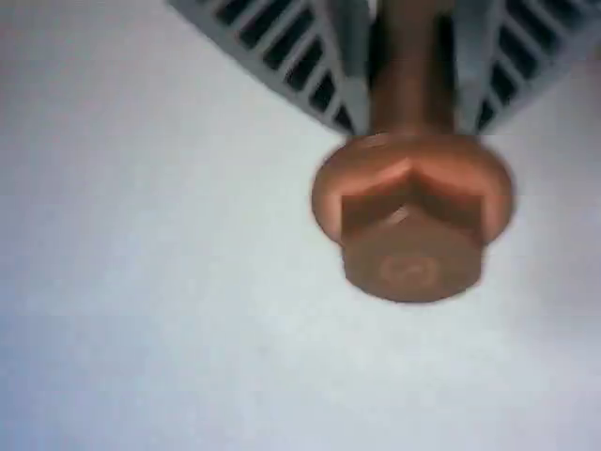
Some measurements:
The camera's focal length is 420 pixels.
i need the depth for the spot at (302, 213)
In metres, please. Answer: 0.171
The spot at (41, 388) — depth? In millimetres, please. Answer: 188
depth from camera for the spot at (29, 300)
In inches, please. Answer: 6.6
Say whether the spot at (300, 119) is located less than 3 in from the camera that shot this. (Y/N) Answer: N
